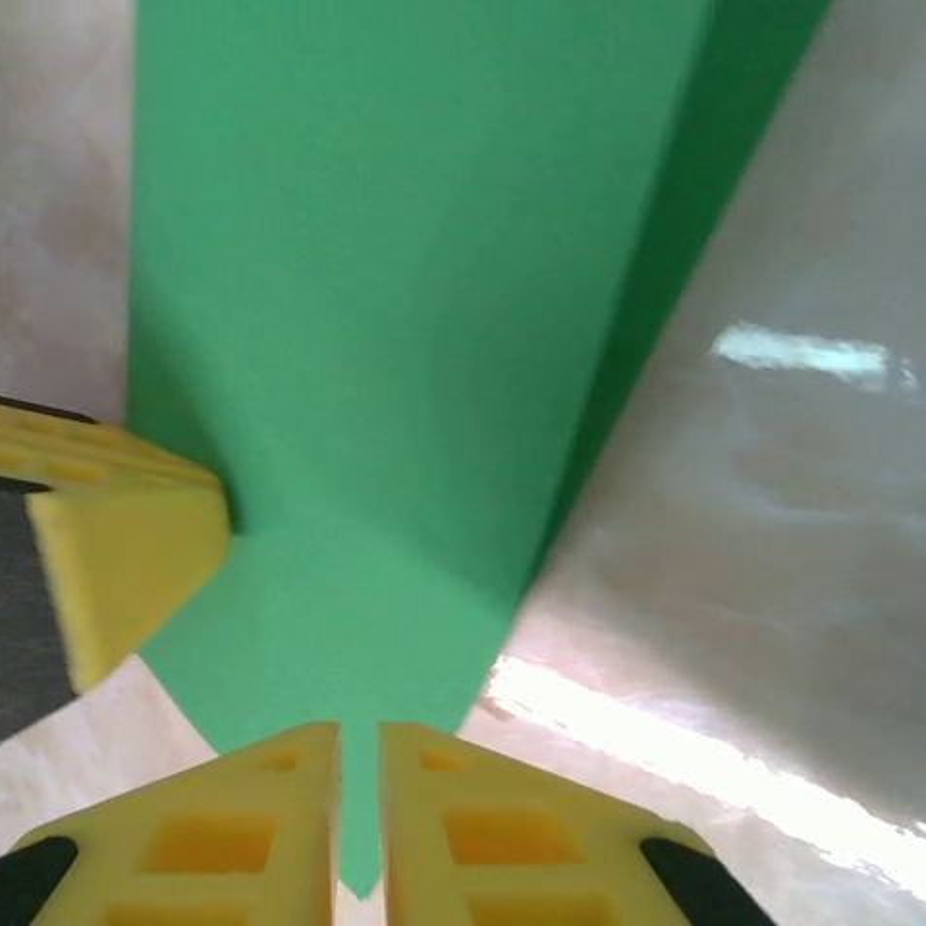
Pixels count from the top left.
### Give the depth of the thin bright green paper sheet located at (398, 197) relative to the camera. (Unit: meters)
about 0.115 m

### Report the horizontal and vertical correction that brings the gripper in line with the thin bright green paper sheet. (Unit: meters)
0.006 m right and 0.060 m up

